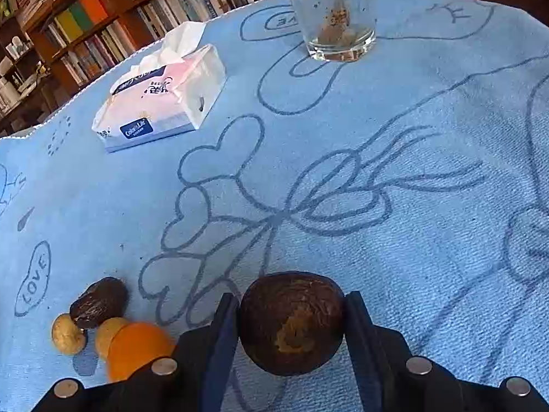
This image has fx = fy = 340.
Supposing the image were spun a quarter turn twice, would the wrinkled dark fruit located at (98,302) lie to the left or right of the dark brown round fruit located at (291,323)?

right

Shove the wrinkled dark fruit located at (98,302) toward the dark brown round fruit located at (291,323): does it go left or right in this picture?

right

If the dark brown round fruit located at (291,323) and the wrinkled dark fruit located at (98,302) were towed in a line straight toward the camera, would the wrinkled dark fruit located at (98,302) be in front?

no

